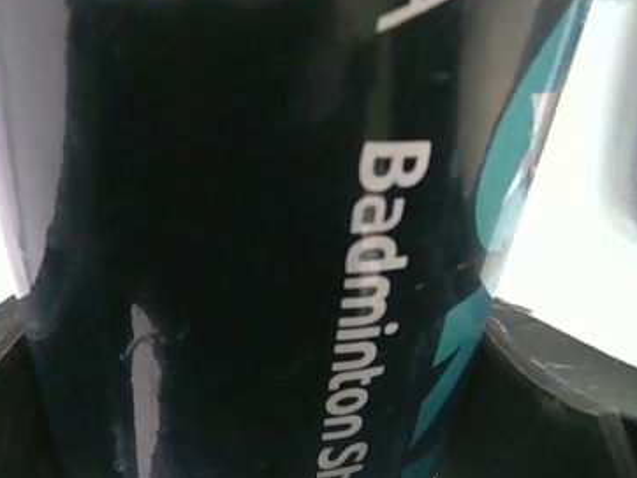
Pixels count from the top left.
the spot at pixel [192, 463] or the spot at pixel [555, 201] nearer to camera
The spot at pixel [192, 463].
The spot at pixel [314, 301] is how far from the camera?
2.8 inches.
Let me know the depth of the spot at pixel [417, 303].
3.1 inches.
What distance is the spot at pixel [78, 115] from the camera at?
2.4 inches.
